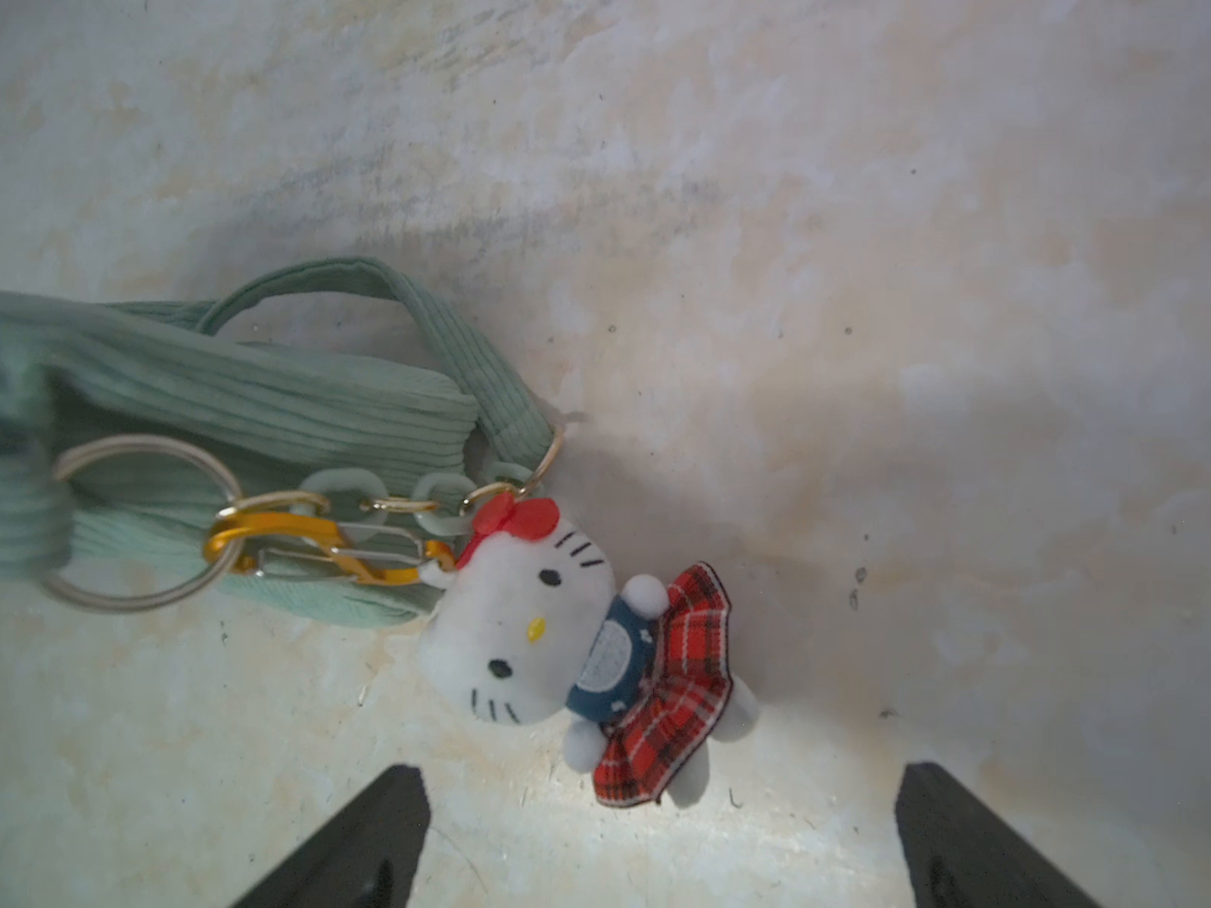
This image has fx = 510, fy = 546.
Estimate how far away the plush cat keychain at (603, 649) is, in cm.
14.0
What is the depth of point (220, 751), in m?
0.227
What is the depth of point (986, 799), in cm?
13.0
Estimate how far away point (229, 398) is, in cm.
13.8
